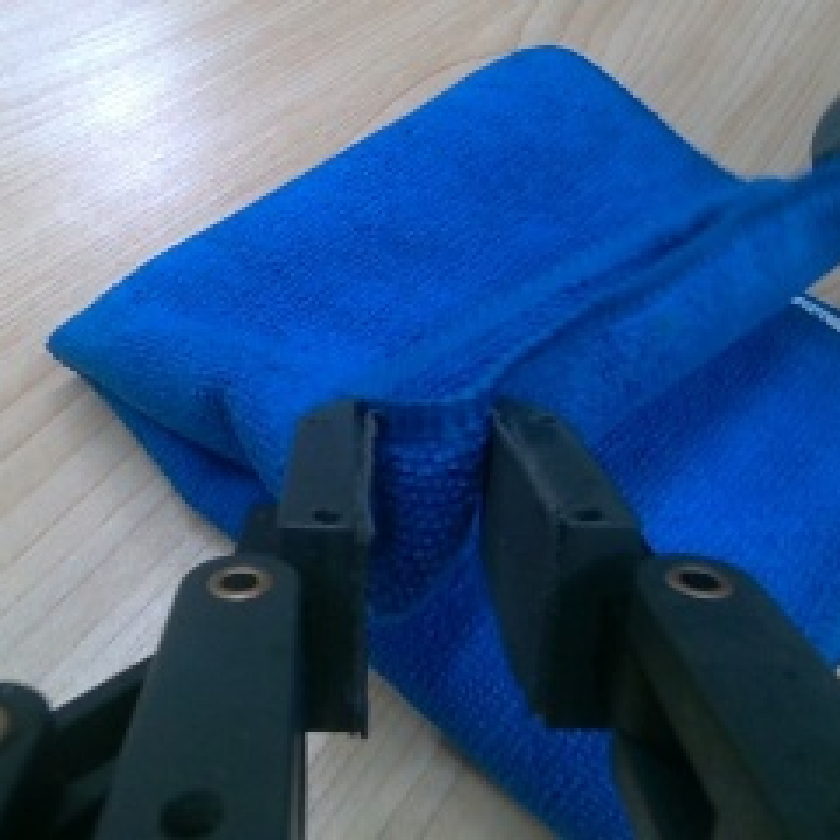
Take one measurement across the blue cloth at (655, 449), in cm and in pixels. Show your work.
Physical span ≈ 15.0 cm
Edges: (373, 137), (838, 651)
Span in pixels = √((838 - 373)² + (651 - 137)²) = 693 px
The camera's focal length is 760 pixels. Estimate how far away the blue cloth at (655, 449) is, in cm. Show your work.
Depth = focal length · physical span / span in pixels = 760 · 15.0 / 693 = 16.5 cm
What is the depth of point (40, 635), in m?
0.145
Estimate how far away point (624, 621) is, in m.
0.071
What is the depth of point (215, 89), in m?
0.239
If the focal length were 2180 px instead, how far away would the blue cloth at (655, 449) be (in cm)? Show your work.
Depth = focal length · physical span / span in pixels = 2180 · 15.0 / 693 = 47.2 cm
